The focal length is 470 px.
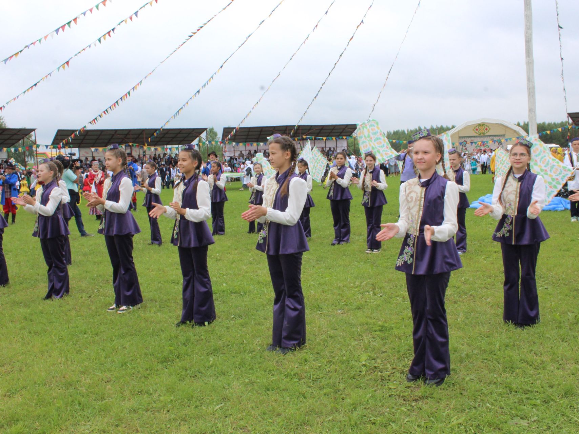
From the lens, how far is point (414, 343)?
379 centimetres

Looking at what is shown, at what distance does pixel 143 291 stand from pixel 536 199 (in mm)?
5195

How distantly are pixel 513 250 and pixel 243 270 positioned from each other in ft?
14.4

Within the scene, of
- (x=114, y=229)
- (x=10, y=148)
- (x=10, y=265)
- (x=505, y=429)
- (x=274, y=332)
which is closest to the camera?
(x=505, y=429)

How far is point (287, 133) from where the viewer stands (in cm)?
3591

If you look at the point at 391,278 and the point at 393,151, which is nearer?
the point at 391,278

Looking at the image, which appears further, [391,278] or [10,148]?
[10,148]

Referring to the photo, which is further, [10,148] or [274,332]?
[10,148]

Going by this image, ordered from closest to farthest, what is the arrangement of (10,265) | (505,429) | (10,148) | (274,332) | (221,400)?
1. (505,429)
2. (221,400)
3. (274,332)
4. (10,265)
5. (10,148)

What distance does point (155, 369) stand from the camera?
4281mm

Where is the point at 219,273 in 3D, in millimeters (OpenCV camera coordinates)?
(-1129, 919, 7671)

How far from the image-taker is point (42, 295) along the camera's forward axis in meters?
6.86

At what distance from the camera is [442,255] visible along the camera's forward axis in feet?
11.4

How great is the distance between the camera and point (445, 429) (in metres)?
3.16

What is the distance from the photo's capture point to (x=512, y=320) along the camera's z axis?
4.85 meters

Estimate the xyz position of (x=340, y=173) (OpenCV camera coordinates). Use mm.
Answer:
(1025, -879, 9444)

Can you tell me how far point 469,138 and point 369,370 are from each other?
4220cm

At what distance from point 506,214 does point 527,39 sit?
811 cm

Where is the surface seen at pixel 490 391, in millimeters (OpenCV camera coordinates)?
(1555, 1347, 3622)

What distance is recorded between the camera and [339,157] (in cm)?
941

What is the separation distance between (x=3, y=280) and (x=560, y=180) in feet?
26.8

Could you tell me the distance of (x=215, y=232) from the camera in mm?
11817

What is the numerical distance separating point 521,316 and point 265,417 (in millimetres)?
2912
